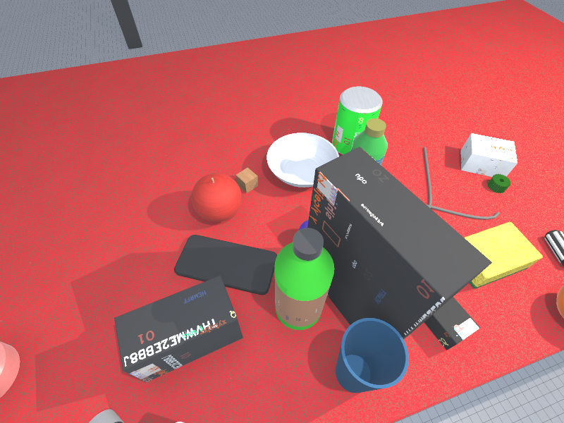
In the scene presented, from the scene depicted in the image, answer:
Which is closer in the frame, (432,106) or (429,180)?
(429,180)

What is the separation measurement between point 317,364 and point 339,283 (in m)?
0.108

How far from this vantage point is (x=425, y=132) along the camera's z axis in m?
0.685

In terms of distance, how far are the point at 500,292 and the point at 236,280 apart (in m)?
0.386

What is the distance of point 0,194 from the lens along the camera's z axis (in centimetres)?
57.7

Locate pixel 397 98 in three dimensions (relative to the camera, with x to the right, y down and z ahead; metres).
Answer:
(0.266, -0.260, 0.754)

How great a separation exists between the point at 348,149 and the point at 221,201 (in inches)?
10.74

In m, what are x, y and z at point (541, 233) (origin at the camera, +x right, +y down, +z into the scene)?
(0.429, 0.035, 0.543)

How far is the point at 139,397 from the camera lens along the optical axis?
1.301ft

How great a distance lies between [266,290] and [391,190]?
9.43 inches

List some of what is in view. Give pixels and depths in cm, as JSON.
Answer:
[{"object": "can", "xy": [354, 115], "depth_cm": 56.2}, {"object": "box", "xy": [176, 330], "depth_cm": 36.9}, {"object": "cube", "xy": [247, 180], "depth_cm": 56.7}]

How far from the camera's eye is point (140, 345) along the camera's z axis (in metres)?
0.359

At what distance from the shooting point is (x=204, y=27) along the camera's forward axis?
2528 millimetres

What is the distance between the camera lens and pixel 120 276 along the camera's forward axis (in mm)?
489

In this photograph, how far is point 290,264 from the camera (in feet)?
1.107

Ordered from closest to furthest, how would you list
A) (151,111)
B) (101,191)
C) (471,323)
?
(471,323), (101,191), (151,111)

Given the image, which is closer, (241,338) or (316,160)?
(241,338)

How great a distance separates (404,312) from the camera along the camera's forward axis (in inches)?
12.33
